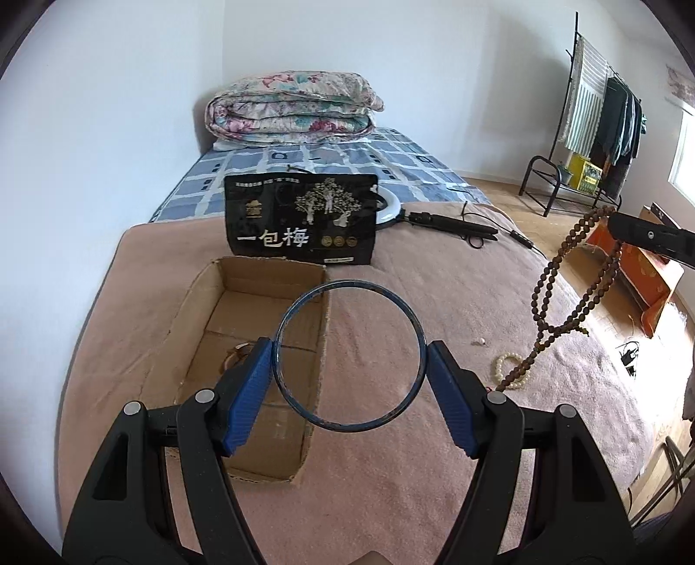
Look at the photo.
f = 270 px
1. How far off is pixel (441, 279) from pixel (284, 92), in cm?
91.8 centimeters
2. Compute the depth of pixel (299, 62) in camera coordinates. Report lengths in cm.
113.6 centimeters
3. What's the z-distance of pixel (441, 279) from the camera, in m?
0.441 meters
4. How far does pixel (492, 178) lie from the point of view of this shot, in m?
1.894 meters
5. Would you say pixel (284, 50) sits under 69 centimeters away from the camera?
No
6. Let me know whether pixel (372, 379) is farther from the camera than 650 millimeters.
No
